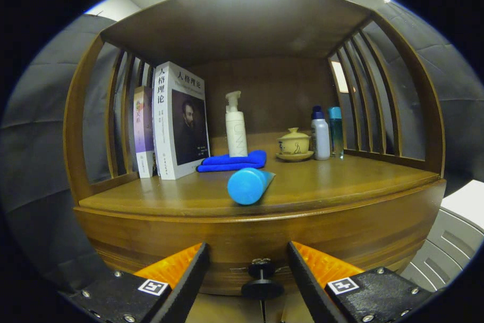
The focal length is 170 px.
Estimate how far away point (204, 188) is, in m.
0.222
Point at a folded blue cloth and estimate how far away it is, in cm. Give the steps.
Location: (234, 162)
Edge pixels: (200, 164), (266, 158)
Apparent size = √((266 − 200)² + (164 − 158)²) = 66 px
Physical size ≈ 13.5 cm
Depth = focal length × physical size / apparent size = 170 × 13.5 / 66 = 34.8 cm
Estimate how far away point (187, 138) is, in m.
0.334
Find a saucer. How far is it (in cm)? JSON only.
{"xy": [295, 157], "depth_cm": 36.6}
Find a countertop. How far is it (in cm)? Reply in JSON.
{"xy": [327, 183], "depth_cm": 19.1}
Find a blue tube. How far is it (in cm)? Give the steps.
Location: (249, 184)
Edge pixels: (231, 175), (264, 193)
Apparent size = √((264 − 231)² + (193 − 175)²) = 38 px
Physical size ≈ 3.2 cm
Depth = focal length × physical size / apparent size = 170 × 3.2 / 38 = 14.3 cm
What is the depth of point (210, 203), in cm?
16.4
